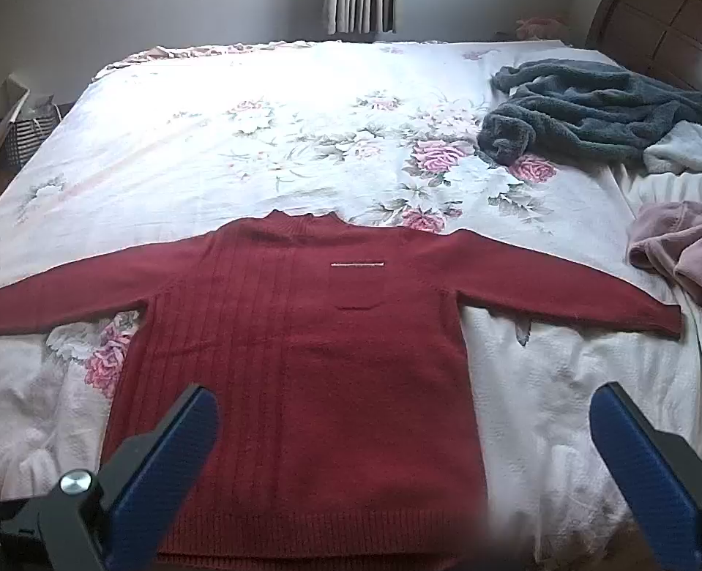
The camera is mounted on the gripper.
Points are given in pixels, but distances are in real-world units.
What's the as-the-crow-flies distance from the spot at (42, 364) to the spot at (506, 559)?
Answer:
Around 0.681 m.
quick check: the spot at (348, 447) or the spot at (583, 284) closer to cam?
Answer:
The spot at (348, 447).
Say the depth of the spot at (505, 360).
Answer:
Around 0.584 m.
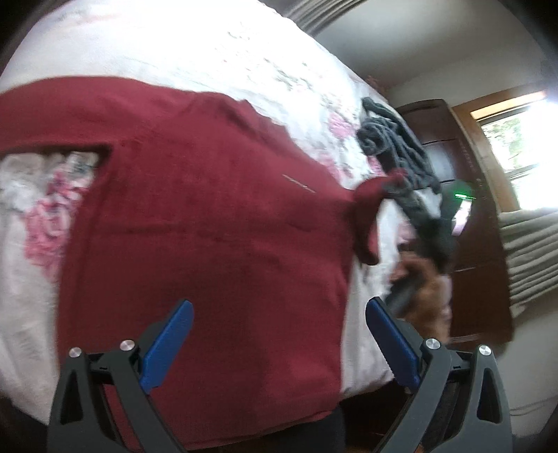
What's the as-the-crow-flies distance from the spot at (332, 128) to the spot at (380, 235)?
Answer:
Around 0.371 m.
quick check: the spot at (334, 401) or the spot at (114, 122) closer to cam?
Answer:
The spot at (114, 122).
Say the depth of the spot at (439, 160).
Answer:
Around 1.096 m.
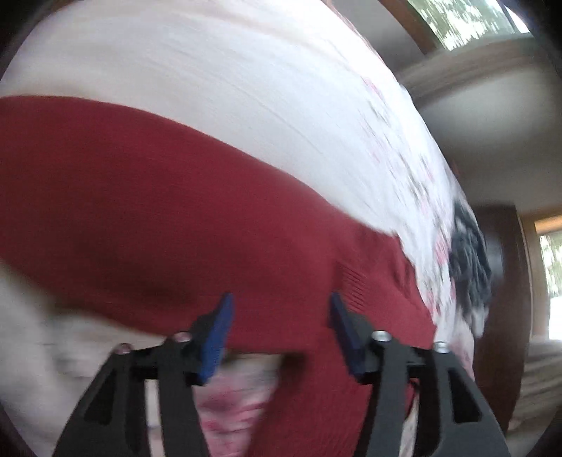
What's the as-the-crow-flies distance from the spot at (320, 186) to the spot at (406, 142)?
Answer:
Around 0.552 m.
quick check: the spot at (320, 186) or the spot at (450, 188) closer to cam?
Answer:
The spot at (320, 186).
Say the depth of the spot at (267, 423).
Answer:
Around 0.131 m.
